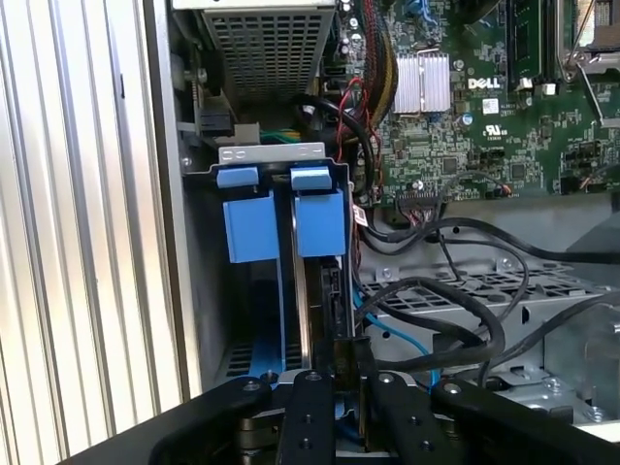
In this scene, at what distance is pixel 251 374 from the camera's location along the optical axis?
204 mm

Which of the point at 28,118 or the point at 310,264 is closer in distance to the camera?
the point at 310,264

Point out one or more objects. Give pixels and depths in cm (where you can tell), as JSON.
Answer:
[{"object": "single disk", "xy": [320, 231], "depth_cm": 16.2}, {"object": "loose black cables", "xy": [456, 301]}]

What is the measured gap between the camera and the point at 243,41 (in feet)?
0.567

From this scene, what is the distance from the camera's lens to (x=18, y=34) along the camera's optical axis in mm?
287

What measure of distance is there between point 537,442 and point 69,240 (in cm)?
32.9

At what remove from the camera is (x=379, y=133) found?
0.300 m

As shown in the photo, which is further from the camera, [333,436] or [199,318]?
[199,318]

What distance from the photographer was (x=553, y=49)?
0.989 feet

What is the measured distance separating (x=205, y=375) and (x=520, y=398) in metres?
0.172

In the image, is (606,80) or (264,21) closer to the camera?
(264,21)

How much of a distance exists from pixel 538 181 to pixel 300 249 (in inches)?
10.01

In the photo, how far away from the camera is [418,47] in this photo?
0.976 ft

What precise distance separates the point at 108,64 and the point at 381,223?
0.822ft

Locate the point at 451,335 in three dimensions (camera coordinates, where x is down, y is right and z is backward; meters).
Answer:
(0.063, 0.086, -0.232)

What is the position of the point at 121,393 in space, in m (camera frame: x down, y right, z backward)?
(0.133, -0.155, -0.312)

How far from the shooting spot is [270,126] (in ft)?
0.947

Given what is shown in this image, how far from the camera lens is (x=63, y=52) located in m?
0.293
